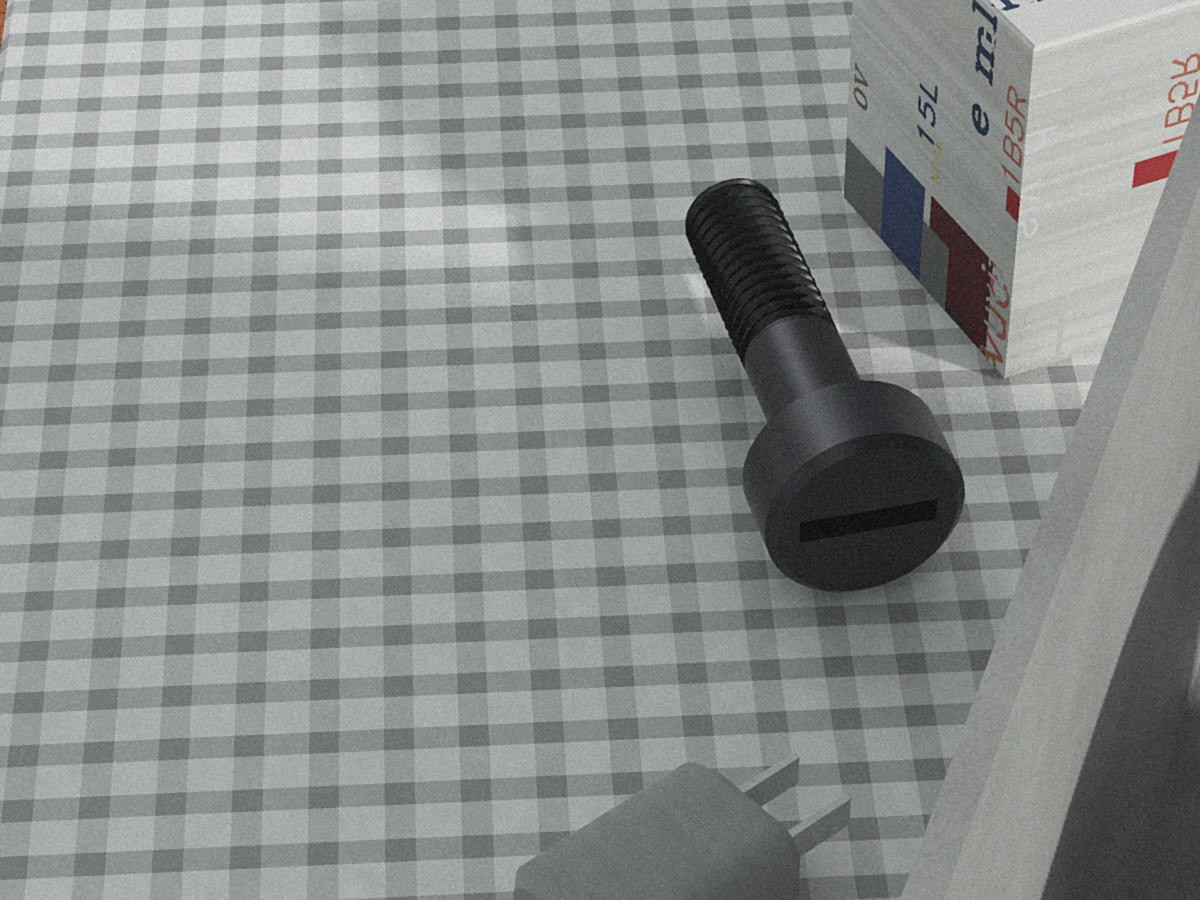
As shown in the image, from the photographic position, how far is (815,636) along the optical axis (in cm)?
62.8

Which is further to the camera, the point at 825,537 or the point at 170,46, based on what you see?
the point at 170,46

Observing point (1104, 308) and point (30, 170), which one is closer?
point (1104, 308)

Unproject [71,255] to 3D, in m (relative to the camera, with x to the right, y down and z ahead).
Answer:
(-0.110, -0.040, 0.716)

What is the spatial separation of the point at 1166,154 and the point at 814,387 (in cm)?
8.7

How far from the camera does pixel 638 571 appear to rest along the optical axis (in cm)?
64.1

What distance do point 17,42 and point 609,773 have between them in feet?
0.867

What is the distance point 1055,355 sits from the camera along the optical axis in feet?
2.245

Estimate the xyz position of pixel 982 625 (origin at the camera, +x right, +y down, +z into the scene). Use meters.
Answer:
(0.070, 0.032, 0.630)

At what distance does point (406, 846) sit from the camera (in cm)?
59.0

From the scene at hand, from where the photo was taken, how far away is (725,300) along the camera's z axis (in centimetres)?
67.0

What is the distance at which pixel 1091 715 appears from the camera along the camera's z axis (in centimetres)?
45.6

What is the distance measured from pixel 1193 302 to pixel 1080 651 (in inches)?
2.60

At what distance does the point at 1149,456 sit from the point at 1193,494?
0.078 metres

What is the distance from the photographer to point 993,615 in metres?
0.632

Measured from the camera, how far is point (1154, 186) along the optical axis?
0.667 metres

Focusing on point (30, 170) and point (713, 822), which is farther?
point (30, 170)
